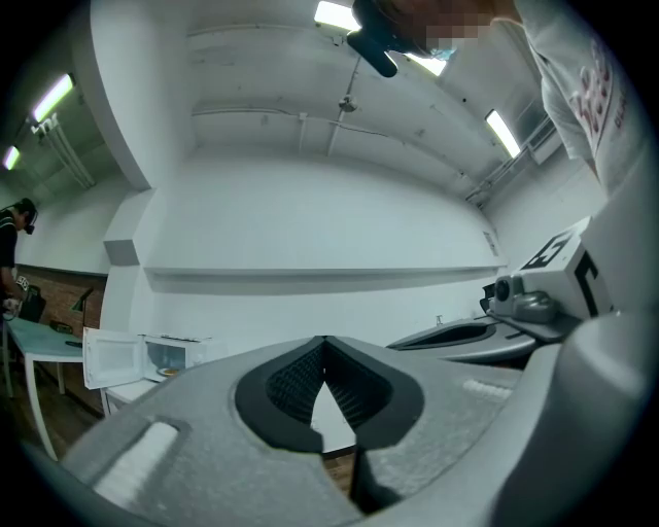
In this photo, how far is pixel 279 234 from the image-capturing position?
1164mm

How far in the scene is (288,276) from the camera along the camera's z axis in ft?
3.944

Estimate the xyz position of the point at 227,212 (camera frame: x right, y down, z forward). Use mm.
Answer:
(-839, -410, 1120)

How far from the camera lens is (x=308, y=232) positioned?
124.2 centimetres

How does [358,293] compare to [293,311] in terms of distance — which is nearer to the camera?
[293,311]

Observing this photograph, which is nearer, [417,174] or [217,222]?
[217,222]

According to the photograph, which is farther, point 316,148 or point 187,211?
point 316,148

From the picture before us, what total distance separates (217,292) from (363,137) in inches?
93.70

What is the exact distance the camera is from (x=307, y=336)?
1060 millimetres

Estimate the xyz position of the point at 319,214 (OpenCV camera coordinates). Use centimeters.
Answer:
(-8.0, -42.6, 135.3)

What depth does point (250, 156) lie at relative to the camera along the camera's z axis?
4.805 feet

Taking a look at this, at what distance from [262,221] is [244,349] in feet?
3.158

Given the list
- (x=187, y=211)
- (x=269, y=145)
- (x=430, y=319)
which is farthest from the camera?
(x=269, y=145)

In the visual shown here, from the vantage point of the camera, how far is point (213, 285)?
101.6 cm

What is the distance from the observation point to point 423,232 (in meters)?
1.701

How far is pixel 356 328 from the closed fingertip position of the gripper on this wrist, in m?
1.183

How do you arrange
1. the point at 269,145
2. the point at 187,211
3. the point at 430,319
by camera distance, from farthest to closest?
the point at 269,145
the point at 430,319
the point at 187,211

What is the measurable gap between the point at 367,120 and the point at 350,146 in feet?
1.349

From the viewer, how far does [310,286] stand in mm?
1217

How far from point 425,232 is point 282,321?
1.843 metres

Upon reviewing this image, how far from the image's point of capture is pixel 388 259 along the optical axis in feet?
4.443

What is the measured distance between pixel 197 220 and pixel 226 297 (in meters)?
0.675

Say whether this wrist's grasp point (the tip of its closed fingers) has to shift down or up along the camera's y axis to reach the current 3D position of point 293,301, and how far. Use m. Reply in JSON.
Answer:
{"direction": "down", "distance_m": 0.242}

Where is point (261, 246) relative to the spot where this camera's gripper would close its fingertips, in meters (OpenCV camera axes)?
(-0.502, -0.168, 0.971)

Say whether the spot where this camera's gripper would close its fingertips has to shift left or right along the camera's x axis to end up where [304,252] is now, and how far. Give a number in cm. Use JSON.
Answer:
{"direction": "left", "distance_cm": 19.1}

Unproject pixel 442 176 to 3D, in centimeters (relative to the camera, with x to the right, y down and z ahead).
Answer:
(208.0, -157.3, 226.4)

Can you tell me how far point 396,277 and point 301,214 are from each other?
3.565 ft
